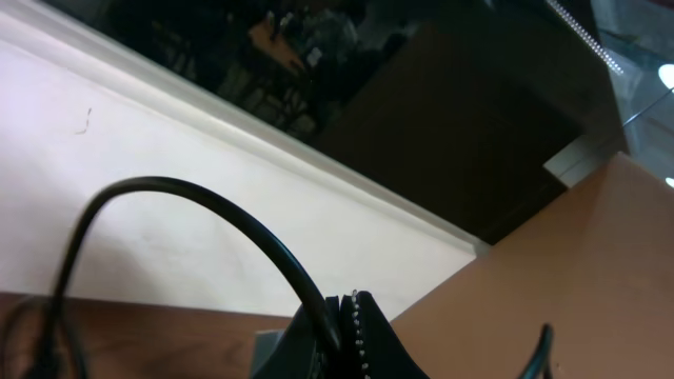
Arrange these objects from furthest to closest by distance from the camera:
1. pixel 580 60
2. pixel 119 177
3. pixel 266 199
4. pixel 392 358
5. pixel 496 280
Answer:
pixel 496 280
pixel 580 60
pixel 266 199
pixel 119 177
pixel 392 358

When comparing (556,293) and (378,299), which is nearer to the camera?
(556,293)

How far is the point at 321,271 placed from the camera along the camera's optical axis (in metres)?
0.707

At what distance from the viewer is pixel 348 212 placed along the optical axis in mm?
597

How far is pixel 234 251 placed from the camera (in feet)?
1.849

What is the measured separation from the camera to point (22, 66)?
0.295 m

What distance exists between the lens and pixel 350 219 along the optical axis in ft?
2.014

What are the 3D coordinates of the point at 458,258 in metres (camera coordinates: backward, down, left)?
(-0.900, 0.179, -0.313)

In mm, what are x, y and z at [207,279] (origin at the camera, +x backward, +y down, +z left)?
(-594, 155, 230)

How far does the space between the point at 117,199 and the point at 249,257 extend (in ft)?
0.760

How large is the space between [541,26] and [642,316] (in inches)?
23.07

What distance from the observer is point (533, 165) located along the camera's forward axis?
80.9 cm

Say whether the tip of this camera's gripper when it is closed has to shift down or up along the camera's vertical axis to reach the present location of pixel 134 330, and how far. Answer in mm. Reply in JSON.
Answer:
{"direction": "down", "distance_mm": 188}

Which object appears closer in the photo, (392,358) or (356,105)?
(392,358)

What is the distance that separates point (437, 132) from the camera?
631mm

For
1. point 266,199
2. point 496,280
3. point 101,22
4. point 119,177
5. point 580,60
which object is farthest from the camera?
point 496,280

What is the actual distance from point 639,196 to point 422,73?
1.882 ft

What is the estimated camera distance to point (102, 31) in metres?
0.338

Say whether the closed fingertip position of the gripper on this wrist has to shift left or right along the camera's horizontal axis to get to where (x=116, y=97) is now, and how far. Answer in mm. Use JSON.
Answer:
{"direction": "left", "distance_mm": 222}

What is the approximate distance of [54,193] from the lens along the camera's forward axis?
0.385m

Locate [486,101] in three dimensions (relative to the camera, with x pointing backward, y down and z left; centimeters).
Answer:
(-62.0, -16.2, -26.6)

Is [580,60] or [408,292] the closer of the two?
[580,60]

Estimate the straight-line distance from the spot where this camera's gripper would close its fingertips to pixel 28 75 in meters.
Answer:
0.369

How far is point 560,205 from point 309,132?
2.162 ft

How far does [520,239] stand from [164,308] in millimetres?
815

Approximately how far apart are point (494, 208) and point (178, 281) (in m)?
0.744

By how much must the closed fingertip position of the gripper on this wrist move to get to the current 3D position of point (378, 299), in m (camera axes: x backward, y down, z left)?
(-0.812, 0.256, -0.103)
